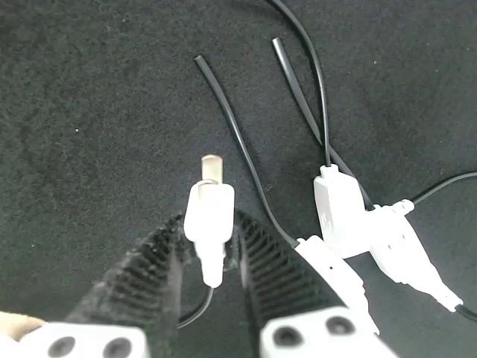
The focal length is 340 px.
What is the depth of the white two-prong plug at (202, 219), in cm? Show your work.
True span ≈ 1.8 cm
Edge pixels: (184, 216), (233, 225)
Apparent span = √((233 - 184)² + (225 - 216)²) = 50 px
Distance = focal length · true span / apparent span = 340 · 1.8 / 50 = 12.2 cm
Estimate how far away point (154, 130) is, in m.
0.19
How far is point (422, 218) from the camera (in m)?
0.24
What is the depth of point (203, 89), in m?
0.19
